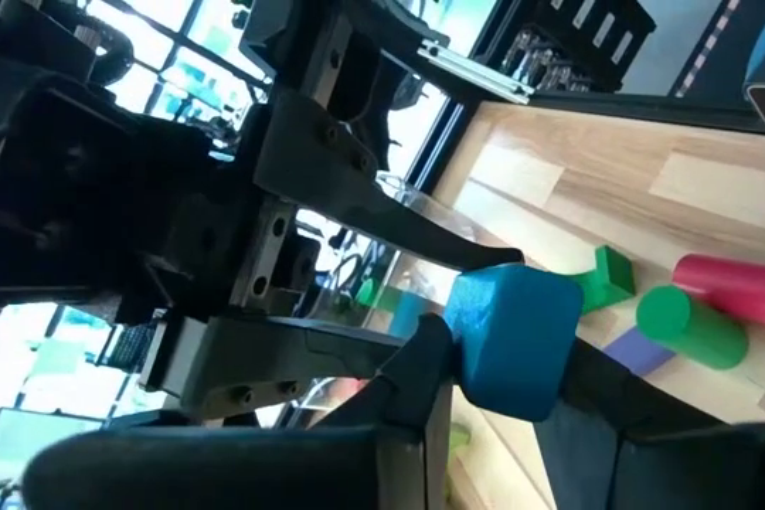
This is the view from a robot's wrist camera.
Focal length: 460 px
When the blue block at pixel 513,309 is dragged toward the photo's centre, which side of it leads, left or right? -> left
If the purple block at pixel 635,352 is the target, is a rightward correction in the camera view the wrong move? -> no
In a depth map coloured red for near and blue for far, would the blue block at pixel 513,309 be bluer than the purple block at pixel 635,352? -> no
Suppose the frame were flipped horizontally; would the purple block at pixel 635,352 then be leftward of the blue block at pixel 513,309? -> yes
